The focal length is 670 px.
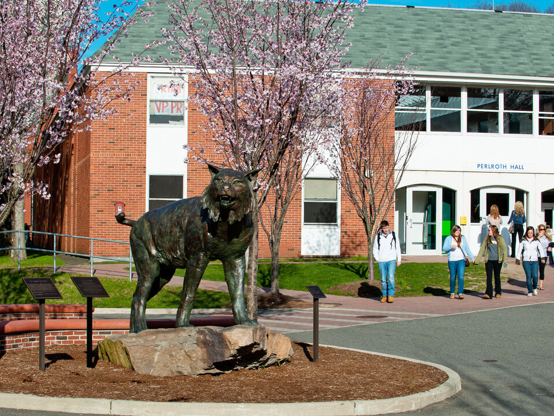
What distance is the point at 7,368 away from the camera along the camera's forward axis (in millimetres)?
7841

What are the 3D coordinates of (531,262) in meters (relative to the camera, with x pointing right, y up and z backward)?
(6.41, -1.37, -16.87)

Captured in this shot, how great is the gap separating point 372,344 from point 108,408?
5446 mm

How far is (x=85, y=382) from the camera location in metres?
7.03

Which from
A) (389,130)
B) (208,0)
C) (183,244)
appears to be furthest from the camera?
(389,130)

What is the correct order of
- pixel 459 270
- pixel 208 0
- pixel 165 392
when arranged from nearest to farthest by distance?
pixel 165 392
pixel 208 0
pixel 459 270

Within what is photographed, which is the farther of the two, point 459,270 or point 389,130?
point 389,130

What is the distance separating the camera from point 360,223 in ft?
79.6

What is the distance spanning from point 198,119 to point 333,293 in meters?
8.75

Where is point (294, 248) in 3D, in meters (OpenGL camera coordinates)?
(0.62, -1.43, -23.67)

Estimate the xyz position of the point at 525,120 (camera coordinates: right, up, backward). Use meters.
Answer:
(9.67, 3.40, -26.11)

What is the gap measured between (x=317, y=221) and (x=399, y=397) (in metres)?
17.5

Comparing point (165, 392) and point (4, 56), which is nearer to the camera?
point (165, 392)

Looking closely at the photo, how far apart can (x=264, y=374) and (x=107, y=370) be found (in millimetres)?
1770

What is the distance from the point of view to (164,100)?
76.3ft

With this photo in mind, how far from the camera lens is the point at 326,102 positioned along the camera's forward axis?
11431 mm

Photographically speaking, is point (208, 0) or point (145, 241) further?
point (208, 0)

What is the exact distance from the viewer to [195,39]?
411 inches

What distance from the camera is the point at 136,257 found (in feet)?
27.1

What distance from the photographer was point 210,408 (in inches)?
237

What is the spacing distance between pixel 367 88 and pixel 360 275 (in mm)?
5576

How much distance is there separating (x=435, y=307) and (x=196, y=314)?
17.8 ft

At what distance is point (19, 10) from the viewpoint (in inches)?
355
